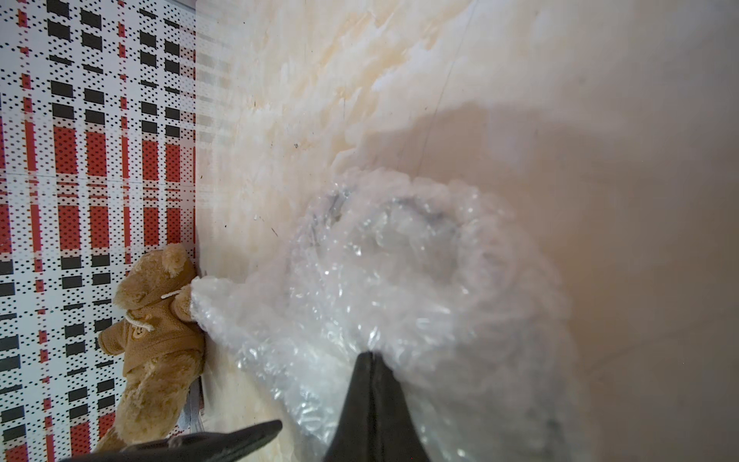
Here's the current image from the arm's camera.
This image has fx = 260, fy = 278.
Looking at this photo, what's the depth of the point at (153, 141)? Reply in plain English.
Answer: Close to 49.4 centimeters.
Looking at this photo, what's the depth of the point at (75, 352)? Reply in plain English.
Answer: Close to 45.8 centimeters.
Looking at this photo, what's the depth of the point at (568, 90)? Reply in plain English.
Answer: Close to 7.3 centimeters.
Looking at this photo, what's the depth of the point at (597, 273)? Reply in plain English.
Answer: Close to 6.9 centimeters.
Looking at this photo, what's the depth of the point at (610, 380)? Reply in plain English.
Answer: Close to 6.7 centimeters.
Looking at this photo, what's the depth of the point at (361, 43)? Reply in plain English.
Answer: Close to 14.0 centimeters.
The point at (554, 250) is how far from the camera? Reply in plain English.
Answer: Looks like 7.5 centimeters.
What's the as-the-crow-flies distance from the point at (361, 43) to the point at (568, 90)? Reply in plain English.
Answer: approx 10.7 centimeters
